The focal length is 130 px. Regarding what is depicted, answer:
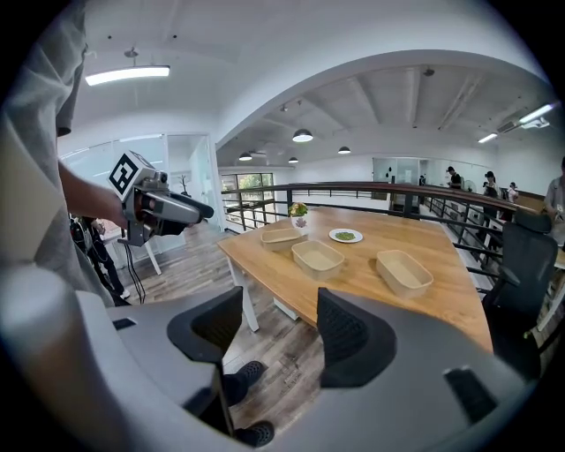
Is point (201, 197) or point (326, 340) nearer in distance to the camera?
point (326, 340)

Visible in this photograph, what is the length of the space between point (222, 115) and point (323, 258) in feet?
11.65

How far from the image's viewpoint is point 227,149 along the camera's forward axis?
4.78 metres

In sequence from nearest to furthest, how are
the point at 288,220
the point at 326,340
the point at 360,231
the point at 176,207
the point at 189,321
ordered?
the point at 189,321 → the point at 326,340 → the point at 176,207 → the point at 360,231 → the point at 288,220

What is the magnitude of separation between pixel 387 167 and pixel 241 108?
624.3cm

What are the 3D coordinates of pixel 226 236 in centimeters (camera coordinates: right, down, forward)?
(-130.4, 29.6, 292.2)

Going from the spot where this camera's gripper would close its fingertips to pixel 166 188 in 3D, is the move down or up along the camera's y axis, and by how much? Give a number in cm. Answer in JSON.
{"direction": "up", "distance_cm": 12.3}

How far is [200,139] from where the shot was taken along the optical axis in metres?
2.70

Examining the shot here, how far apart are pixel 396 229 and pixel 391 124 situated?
6.04 meters

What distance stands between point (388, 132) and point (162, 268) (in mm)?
7832

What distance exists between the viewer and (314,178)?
6979 mm

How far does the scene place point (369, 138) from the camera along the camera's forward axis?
176.31 inches

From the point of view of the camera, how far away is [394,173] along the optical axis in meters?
4.77

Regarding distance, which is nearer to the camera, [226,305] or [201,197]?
[226,305]

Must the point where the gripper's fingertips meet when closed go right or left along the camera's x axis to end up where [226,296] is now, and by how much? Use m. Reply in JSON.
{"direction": "left", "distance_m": 0.028}

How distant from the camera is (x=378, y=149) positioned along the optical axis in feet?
14.90

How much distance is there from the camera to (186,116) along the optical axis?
6.645ft

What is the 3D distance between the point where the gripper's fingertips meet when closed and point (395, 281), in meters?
0.34

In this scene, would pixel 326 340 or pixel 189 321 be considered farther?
pixel 326 340

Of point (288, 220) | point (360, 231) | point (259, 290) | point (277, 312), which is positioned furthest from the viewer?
point (259, 290)

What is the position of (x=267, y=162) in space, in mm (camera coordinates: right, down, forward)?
(-763, -3007, 6291)

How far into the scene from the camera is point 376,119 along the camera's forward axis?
3.63 metres

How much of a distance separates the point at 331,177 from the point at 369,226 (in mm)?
6451

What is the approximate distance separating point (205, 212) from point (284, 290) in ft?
0.88

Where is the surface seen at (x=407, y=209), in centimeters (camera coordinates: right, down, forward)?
(100.4, -11.0, 84.9)

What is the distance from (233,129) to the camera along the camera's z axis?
2186 mm

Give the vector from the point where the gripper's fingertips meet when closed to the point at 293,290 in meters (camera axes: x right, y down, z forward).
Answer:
(0.034, 0.122, 0.221)
